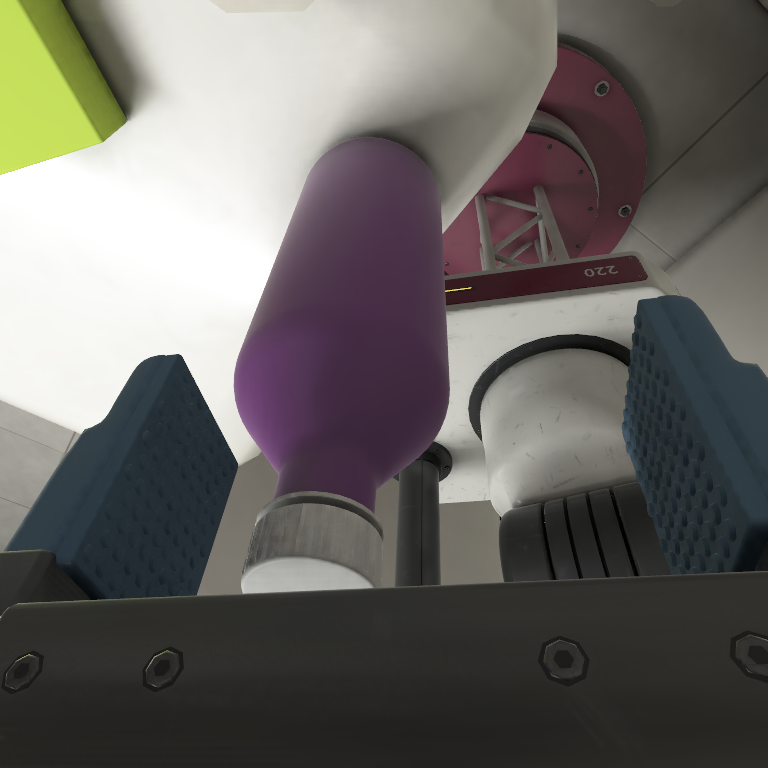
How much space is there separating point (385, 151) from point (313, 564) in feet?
0.66

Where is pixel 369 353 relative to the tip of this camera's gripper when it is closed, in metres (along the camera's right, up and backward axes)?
(-0.010, 0.011, -0.033)

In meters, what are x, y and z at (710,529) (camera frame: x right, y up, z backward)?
(0.048, -0.021, -0.084)

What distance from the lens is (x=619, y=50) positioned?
105.0cm

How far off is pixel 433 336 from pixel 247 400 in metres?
0.06

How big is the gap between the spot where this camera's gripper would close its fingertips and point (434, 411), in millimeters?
50

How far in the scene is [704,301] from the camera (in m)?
1.19

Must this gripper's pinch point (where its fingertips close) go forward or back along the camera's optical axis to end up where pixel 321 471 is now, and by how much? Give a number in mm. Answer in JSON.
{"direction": "forward", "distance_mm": 19}

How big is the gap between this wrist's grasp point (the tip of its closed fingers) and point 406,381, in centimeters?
3.7

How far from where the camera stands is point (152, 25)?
10.00 inches

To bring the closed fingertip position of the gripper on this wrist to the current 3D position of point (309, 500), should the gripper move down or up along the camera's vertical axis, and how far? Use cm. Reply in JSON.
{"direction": "down", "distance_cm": 2.6}

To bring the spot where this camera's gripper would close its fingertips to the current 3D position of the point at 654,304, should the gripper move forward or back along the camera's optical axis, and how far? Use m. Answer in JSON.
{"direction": "back", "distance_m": 0.023}

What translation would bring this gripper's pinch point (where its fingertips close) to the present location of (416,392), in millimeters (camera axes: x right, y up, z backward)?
(4, 0, -40)

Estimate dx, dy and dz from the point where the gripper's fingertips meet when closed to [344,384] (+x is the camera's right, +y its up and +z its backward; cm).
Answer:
(-1.7, 0.2, -3.0)

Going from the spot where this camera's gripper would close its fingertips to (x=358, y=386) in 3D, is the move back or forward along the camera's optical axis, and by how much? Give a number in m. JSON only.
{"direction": "forward", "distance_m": 0.031}

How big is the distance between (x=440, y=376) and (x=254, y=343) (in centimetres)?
5.8

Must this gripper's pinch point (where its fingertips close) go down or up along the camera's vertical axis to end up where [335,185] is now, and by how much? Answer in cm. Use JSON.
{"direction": "up", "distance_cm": 8.4}

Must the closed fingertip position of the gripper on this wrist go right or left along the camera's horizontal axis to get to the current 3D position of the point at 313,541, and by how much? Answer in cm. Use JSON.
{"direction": "left", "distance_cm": 2.2}

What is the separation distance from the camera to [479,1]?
25.1 centimetres

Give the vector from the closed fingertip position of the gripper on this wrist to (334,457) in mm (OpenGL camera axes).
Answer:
(-19, -17, -23)
